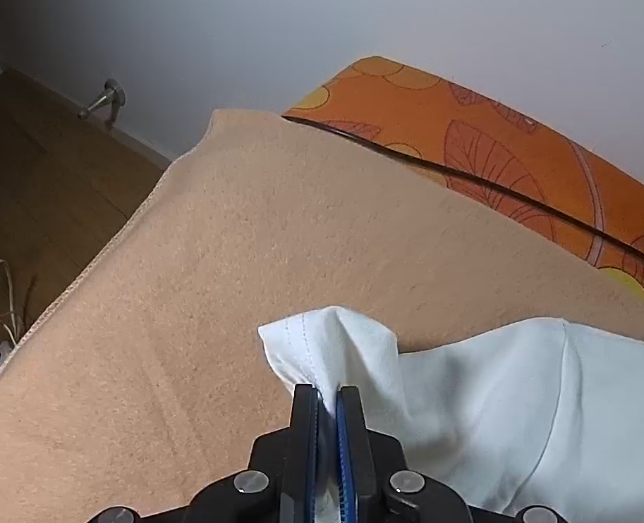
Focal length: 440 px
measured depth of point x=451, y=328 - 17.3 centimetres
the blanket seen at x=209, y=323 distance to camera - 16.7 centimetres
lens-to-point x=5, y=266 distance - 59.8 centimetres
the white T-shirt seen at x=633, y=464 camera distance - 13.5 centimetres
greater camera distance (point x=259, y=201, the orange floral cloth seen at x=527, y=146) - The orange floral cloth seen at x=527, y=146
point x=591, y=132 observed depth - 22.3 centimetres
